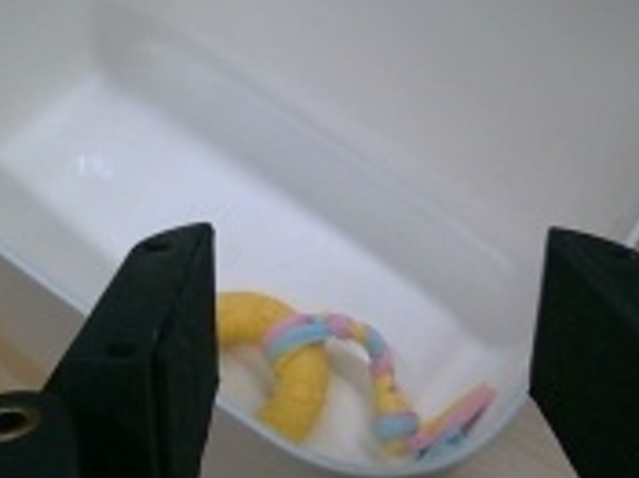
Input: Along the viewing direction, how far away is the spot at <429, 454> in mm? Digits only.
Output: 289
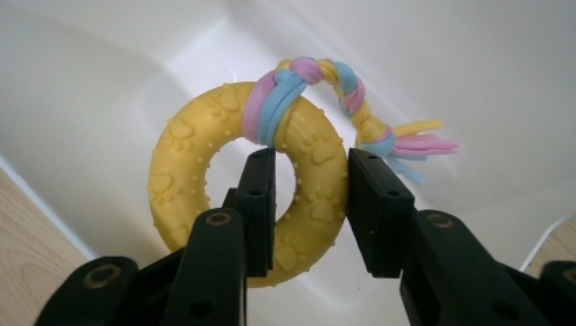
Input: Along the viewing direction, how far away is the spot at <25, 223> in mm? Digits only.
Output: 205
